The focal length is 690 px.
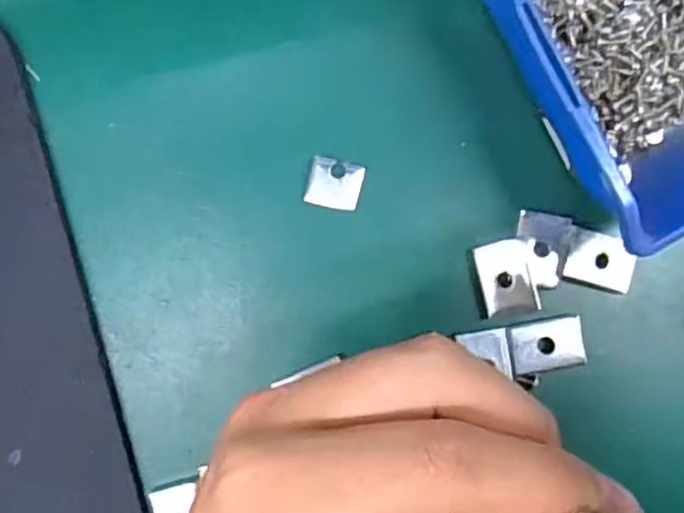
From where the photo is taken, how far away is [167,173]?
0.261 meters

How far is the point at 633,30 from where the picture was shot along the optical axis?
253 millimetres

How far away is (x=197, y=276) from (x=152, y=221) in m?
0.027

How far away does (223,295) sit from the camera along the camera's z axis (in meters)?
0.263

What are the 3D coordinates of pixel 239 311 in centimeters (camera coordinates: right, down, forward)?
(-3.9, 2.1, 26.4)

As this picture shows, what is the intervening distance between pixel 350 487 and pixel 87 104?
187 millimetres

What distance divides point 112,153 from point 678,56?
0.216 metres

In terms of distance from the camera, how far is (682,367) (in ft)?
0.874

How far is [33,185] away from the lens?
0.258 meters

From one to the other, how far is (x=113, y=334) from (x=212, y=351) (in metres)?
0.038

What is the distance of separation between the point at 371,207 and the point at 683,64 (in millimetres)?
129

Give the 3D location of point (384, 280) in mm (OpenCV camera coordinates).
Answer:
(16, 9, 263)

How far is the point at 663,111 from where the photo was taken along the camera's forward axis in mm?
261

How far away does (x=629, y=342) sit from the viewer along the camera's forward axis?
0.873ft

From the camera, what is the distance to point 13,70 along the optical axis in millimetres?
257

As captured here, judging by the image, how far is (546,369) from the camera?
26.1 cm

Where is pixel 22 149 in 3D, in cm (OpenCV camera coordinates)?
(-12.0, -4.0, 25.7)

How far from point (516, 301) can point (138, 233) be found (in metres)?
0.146
